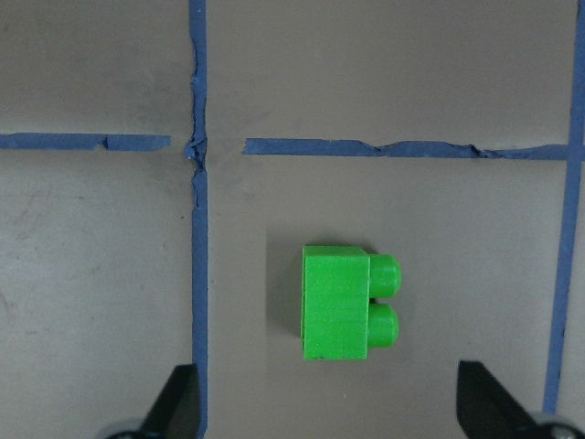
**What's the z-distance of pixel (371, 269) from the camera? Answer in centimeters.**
25.4cm.

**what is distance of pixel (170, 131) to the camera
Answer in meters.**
0.263m.

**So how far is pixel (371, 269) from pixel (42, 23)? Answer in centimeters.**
24.6cm.

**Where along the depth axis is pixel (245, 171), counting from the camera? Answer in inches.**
10.5in.

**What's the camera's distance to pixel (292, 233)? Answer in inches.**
10.8in.

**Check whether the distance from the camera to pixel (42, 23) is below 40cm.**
Yes.

